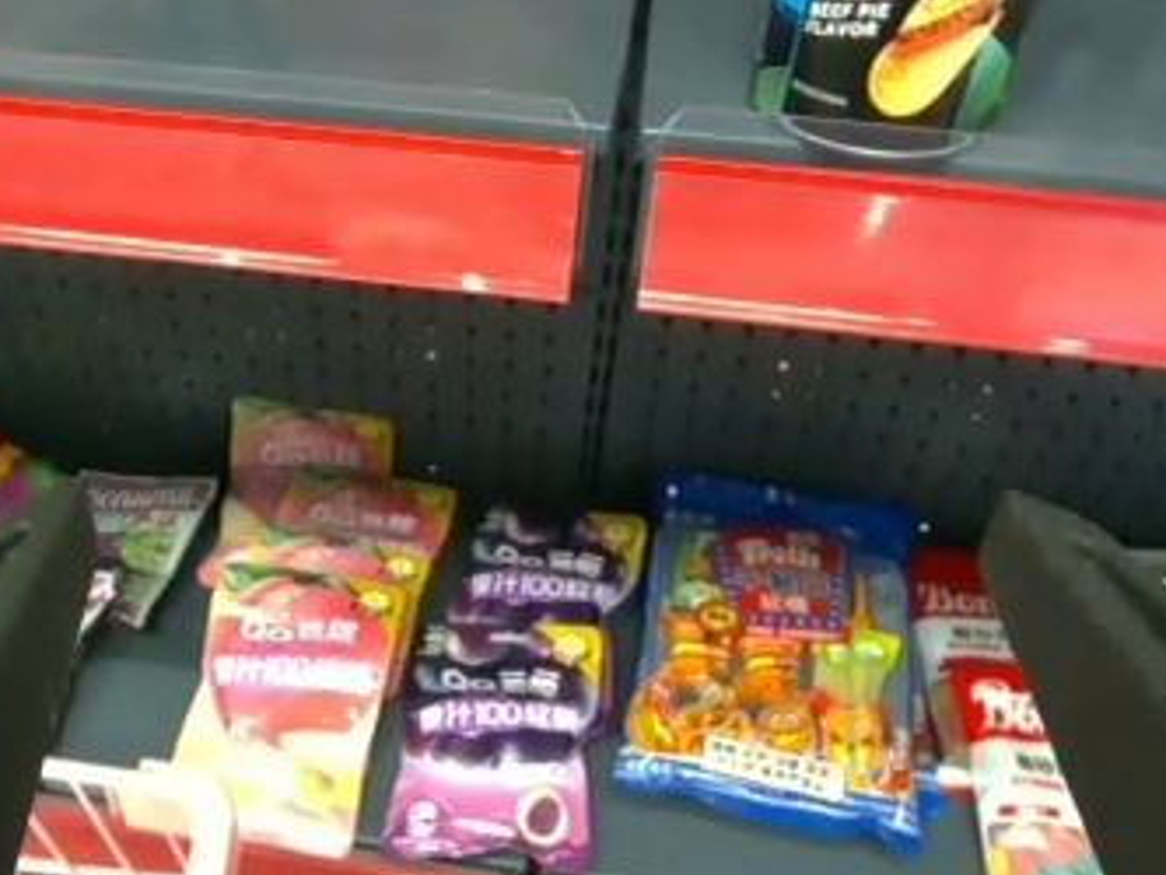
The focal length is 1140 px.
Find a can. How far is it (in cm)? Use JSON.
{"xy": [901, 1], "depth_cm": 26.5}
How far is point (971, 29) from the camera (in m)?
0.266
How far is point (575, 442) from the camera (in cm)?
73.7
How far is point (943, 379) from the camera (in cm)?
66.5
